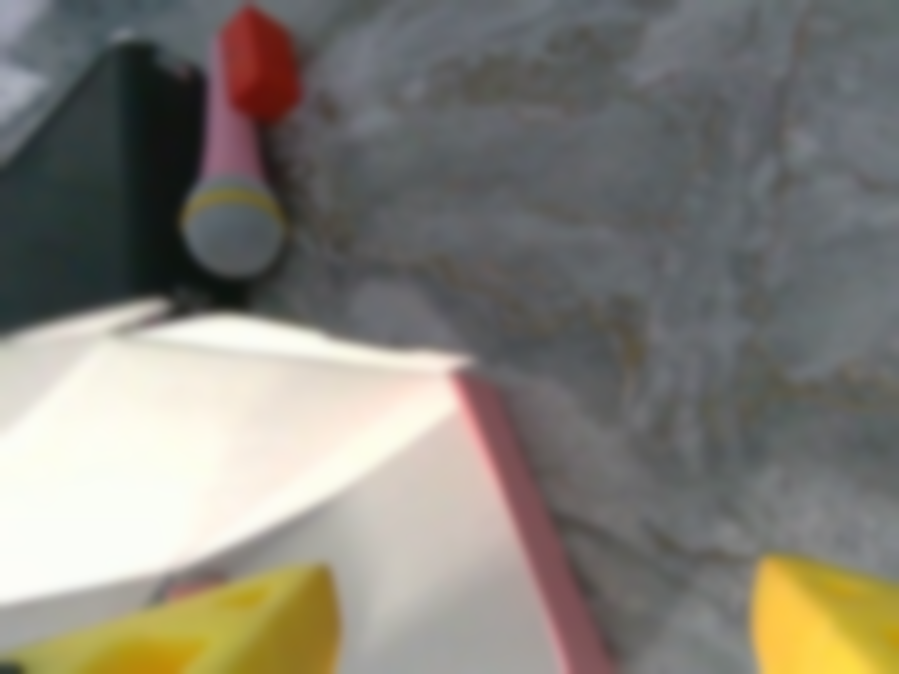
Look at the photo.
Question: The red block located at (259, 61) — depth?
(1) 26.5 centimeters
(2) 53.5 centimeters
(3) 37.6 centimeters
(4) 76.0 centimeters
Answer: 3

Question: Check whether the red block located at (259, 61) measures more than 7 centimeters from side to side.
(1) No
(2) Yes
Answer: 1

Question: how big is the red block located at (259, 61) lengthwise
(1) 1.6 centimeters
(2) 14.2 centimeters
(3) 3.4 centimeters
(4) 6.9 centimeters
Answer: 4

